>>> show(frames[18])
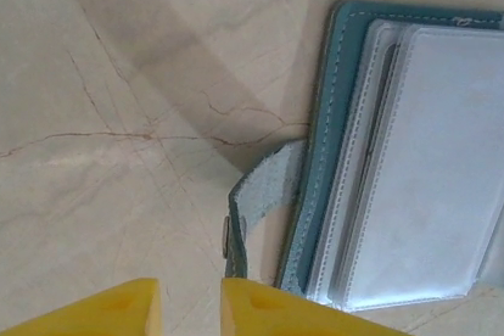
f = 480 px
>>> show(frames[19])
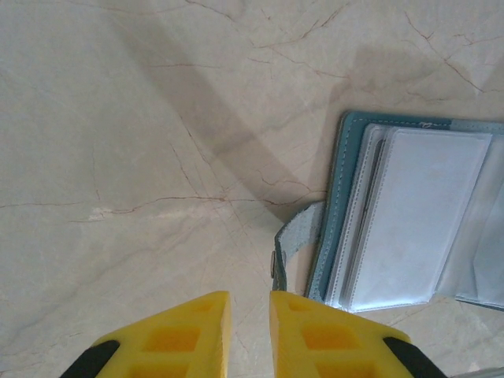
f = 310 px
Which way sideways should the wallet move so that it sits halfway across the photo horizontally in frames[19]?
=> left
